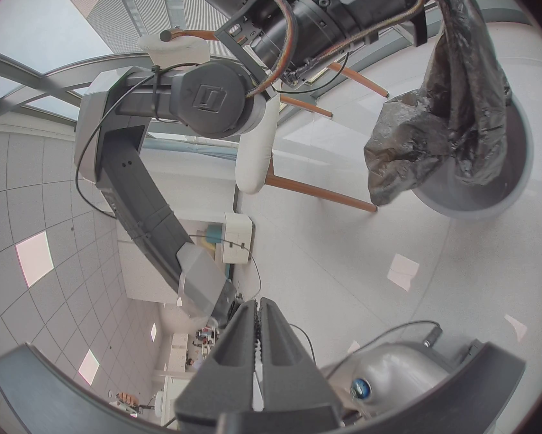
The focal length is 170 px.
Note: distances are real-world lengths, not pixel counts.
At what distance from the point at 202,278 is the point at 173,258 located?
5.4cm

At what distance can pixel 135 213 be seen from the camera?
17.8cm

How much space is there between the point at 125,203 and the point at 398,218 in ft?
2.116

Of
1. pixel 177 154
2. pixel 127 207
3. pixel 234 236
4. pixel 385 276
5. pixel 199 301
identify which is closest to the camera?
pixel 127 207

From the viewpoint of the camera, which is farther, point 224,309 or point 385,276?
point 385,276

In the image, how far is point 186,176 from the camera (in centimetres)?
292.5

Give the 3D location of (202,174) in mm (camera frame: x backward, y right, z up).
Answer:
(-3000, -1314, 828)

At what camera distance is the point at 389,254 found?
46.5 centimetres

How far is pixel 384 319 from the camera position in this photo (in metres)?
0.430

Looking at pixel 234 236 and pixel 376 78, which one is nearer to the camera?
pixel 376 78

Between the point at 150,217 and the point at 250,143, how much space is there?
0.313 m

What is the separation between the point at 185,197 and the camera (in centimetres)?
298.4

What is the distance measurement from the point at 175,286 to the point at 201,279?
4.5 cm

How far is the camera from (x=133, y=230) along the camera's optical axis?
0.182m

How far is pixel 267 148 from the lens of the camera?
1.208 ft

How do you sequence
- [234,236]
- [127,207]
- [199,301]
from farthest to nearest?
[234,236], [199,301], [127,207]

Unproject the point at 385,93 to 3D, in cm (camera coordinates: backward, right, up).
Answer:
(-43.7, 41.4, 42.9)

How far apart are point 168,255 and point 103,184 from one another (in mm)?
136

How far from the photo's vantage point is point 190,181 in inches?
116.81

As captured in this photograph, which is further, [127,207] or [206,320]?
[206,320]

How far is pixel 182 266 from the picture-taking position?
21.7cm

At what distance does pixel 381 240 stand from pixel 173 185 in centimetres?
335.7

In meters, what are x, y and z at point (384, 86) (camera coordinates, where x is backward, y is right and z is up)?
(-0.450, 0.430, 0.474)
